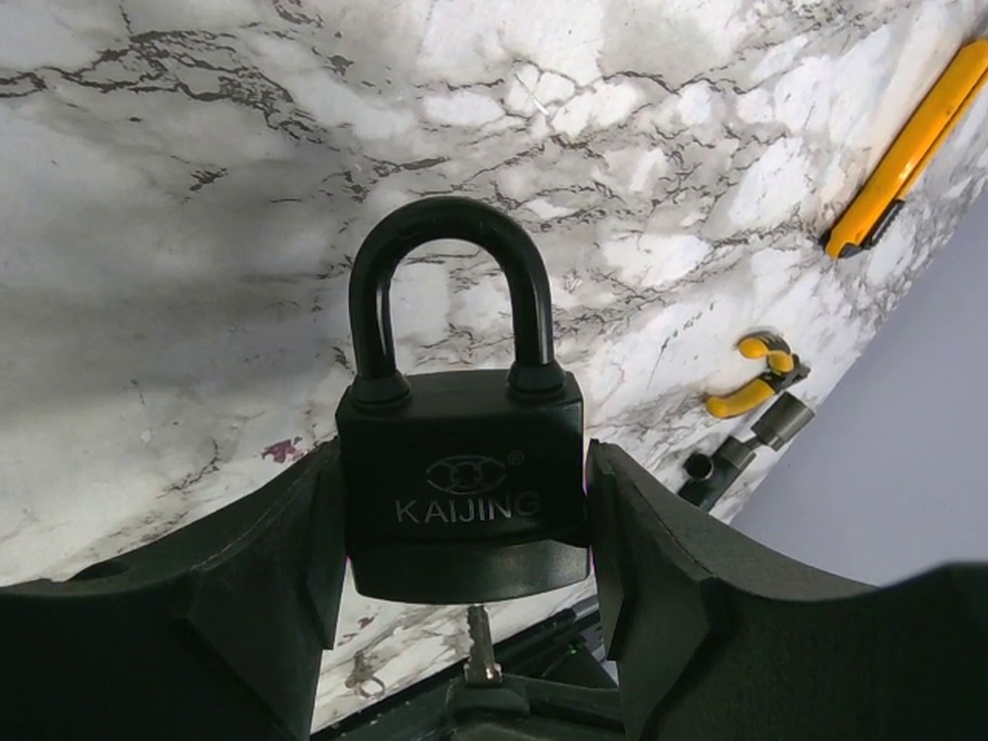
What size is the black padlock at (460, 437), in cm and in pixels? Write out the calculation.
Real size ≈ 8.8 cm
Edges: (449, 199), (468, 603)
Size in the image = √((468 - 449)² + (603 - 199)²) = 404 px
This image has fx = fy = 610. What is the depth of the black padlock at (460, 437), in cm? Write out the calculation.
Distance = focal length × real size / size in the image = 610 × 8.8 / 404 = 13.3 cm
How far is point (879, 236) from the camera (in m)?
0.340
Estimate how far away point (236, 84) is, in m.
0.115
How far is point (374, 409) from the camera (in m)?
0.124
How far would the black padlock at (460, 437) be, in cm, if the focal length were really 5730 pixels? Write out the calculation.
Distance = focal length × real size / size in the image = 5730 × 8.8 / 404 = 124.8 cm
